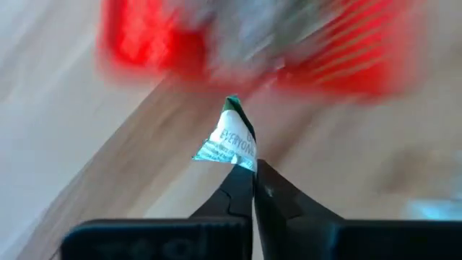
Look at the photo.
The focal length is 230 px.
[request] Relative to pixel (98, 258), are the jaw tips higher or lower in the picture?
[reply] Higher.
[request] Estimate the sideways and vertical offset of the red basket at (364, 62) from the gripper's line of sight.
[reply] 0.075 m to the right, then 0.047 m up.
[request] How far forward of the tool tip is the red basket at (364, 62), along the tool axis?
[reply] Around 0.060 m.
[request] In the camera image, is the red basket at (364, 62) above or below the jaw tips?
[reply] Above.
